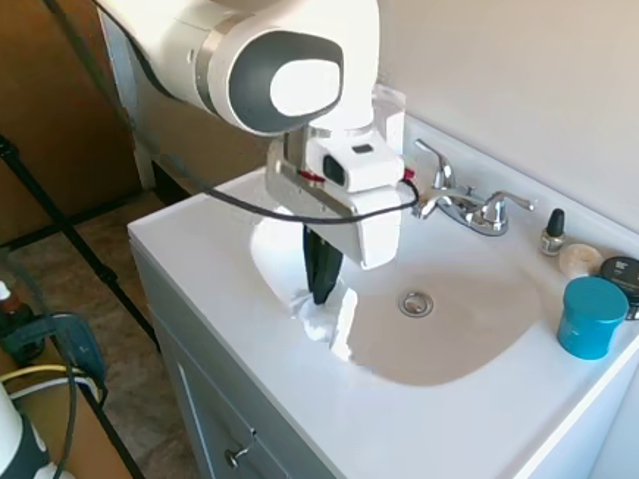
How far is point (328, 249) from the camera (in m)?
0.607
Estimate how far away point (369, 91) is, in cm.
54.7
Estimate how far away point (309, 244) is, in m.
0.634
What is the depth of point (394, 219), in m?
0.542
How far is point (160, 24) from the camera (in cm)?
48.8
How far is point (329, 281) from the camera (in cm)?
63.9
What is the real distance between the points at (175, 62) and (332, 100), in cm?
13.4
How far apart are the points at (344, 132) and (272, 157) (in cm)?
14.7
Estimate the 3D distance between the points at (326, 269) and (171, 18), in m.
0.296
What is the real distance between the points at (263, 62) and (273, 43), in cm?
1.8
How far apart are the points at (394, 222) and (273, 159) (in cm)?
18.3
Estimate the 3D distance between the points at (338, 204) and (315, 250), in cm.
9.0
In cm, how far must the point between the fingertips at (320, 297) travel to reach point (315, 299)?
1.2
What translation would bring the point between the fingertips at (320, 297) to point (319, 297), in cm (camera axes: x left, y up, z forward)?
0.0, 0.3, -1.5
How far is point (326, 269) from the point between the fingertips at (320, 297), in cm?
5.2
